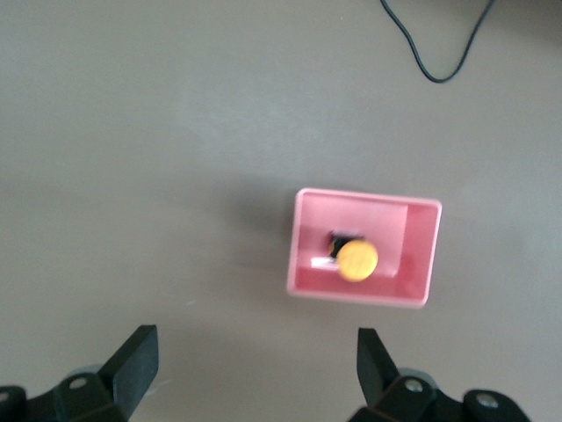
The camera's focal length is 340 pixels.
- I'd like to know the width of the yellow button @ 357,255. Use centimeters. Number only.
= 4.2
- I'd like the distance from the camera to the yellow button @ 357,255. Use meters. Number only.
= 0.332
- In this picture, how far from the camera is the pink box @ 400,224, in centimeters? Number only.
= 40.6
